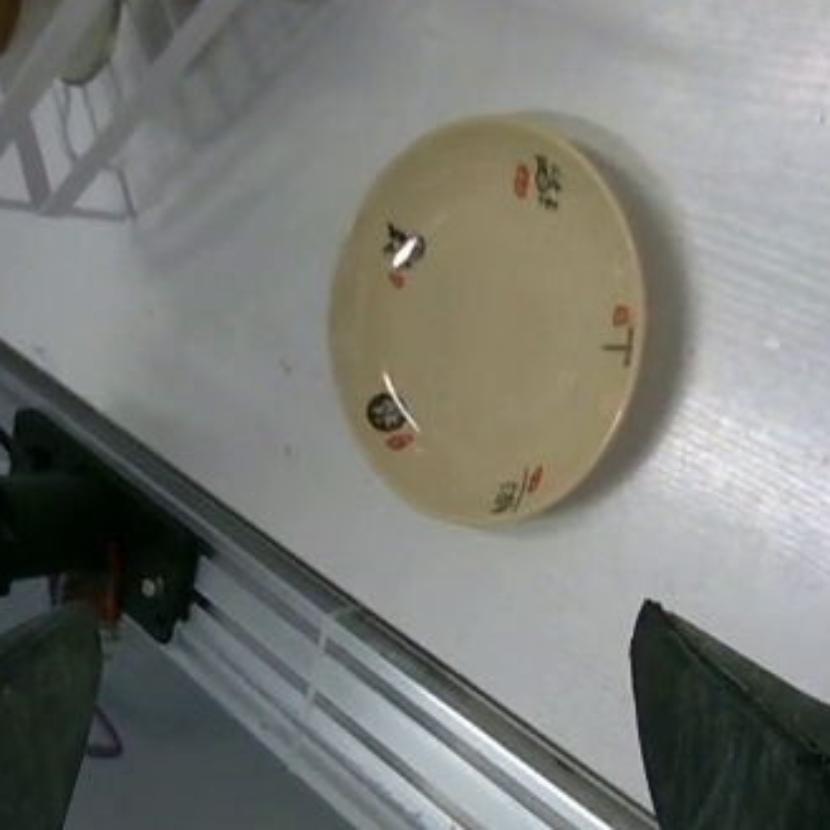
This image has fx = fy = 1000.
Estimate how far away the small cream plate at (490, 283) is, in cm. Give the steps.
True size ≈ 15.0 cm
Edge pixels: (486, 119), (486, 523)
Size in pixels = 523 − 119 = 404 px
Distance from the camera = focal length × true size ÷ size in pixels = 1000 × 15.0 ÷ 404 = 37.1 cm
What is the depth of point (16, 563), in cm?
53.7
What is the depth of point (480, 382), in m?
0.392
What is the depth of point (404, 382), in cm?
41.8
